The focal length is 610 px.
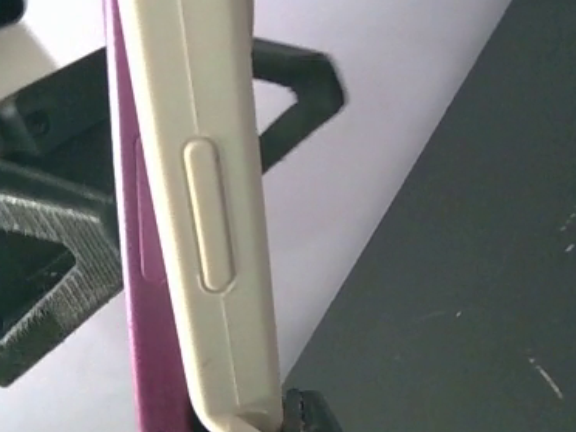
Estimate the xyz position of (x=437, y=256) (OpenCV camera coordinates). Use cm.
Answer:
(14.9, 4.0, 62.0)

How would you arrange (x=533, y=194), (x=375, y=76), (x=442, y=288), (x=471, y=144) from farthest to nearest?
(x=375, y=76) → (x=471, y=144) → (x=442, y=288) → (x=533, y=194)

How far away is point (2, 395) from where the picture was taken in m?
0.742

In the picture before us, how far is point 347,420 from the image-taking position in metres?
0.623

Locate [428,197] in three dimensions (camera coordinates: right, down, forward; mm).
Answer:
(154, -21, 681)

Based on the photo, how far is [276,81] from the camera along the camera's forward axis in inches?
6.48

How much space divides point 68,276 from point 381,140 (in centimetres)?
65.1

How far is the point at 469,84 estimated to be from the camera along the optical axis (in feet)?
2.326

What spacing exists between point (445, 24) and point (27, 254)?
2.225 feet

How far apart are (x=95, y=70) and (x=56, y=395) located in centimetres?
68.6

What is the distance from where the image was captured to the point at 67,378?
2.488 feet

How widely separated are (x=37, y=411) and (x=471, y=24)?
0.727 meters

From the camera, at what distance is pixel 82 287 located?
0.126 metres

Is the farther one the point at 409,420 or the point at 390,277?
the point at 390,277

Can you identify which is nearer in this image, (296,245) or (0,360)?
(0,360)

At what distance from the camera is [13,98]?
16.6 centimetres

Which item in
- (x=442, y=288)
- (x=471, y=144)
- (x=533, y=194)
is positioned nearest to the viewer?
(x=533, y=194)

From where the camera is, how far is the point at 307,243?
76.3cm

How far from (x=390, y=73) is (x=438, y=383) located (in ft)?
1.224

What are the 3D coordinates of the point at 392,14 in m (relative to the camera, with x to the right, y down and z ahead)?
(0.122, -0.237, 0.720)

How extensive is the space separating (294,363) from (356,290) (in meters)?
0.131

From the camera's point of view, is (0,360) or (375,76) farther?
(375,76)

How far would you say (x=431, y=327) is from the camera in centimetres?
57.9
